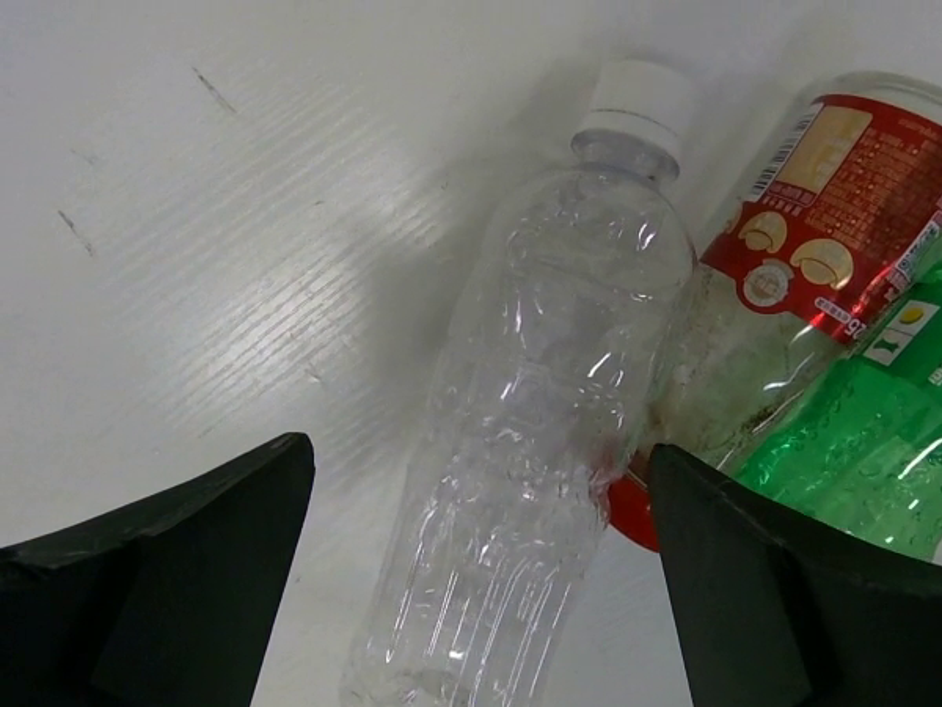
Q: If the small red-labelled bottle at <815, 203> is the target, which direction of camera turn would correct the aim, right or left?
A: right
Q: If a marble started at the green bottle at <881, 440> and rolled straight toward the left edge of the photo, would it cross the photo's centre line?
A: yes
